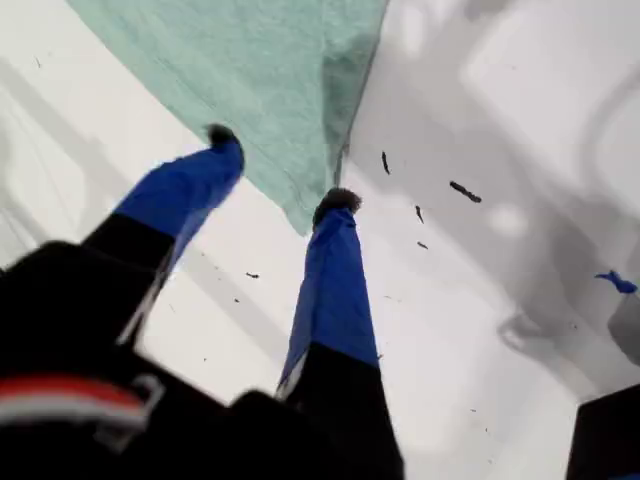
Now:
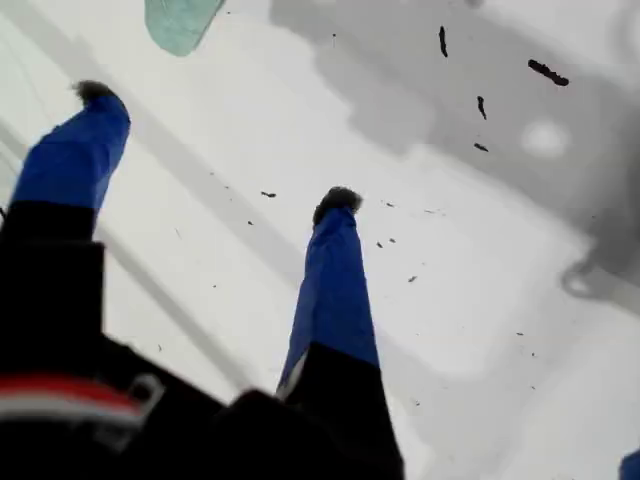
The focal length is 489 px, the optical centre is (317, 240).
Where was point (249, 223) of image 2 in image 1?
[235, 300]
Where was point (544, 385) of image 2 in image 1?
[497, 458]
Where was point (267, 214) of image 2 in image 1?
[251, 294]
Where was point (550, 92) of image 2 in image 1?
[469, 207]
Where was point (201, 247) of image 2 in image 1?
[193, 321]
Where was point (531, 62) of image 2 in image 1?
[452, 183]
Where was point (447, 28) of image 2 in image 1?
[387, 153]
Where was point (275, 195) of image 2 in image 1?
[258, 276]
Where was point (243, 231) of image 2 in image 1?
[230, 307]
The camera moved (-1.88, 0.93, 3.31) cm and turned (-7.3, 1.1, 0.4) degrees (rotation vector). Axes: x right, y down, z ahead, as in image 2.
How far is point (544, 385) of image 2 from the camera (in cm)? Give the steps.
Same point in image 1: (497, 458)
Lens distortion: small
With the camera's turn undone = (497, 458) rotated by (7.3, -1.1, -0.4) degrees = (480, 385)
Shift in x = 480 − 544 = -64 px
Pixels from centre = 480 − 317 = 163 px
Depth = (focal length × move right − pixels from centre × move ahead) / shift = (489 × (-1.88) − 163 × 3.31) / (-64) = (-919.32 − 539.53) / (-64) = -1458.85 / (-64) = 22.8 cm
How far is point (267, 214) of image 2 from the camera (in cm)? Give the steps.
Same point in image 1: (251, 294)
Lens distortion: small
With the camera's turn undone = (251, 294) rotated by (7.3, -1.1, -0.4) degrees = (242, 232)
Shift in x = 242 − 267 = -25 px
Pixels from centre = 242 − 317 = -75 px
Depth = (focal length × move right − pixels from centre × move ahead) / shift = (489 × (-1.88) − (-75) × 3.31) / (-25) = (-919.32 − (-248.25)) / (-25) = -671.07 / (-25) = 26.8 cm
